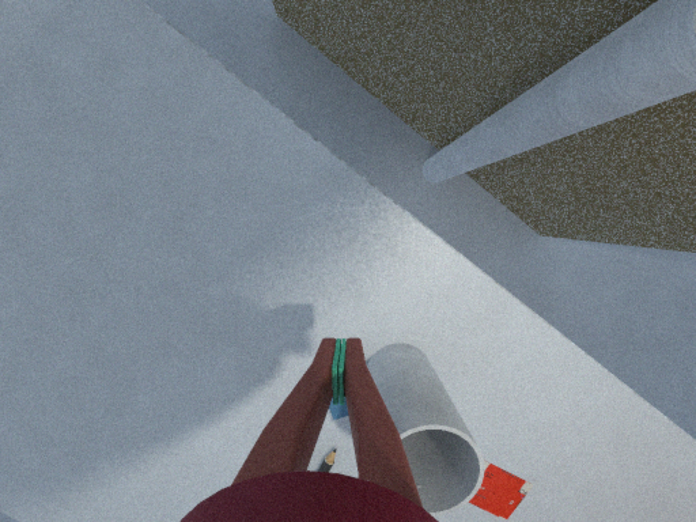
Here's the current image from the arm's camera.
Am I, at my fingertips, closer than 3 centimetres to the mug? Nope
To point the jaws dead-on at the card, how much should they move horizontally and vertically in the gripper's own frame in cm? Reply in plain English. Needs 16.9 centimetres to the right and 22.6 centimetres down to point at the card.
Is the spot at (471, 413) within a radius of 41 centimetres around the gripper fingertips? Yep
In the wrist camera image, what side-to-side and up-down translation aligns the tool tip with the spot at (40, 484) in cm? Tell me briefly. Slide 33.8 centimetres to the left and 21.6 centimetres down.
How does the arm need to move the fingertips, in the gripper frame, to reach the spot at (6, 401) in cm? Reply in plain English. To get to the spot at (6, 401): 35.4 centimetres to the left, 11.4 centimetres down and 9.1 centimetres forward.
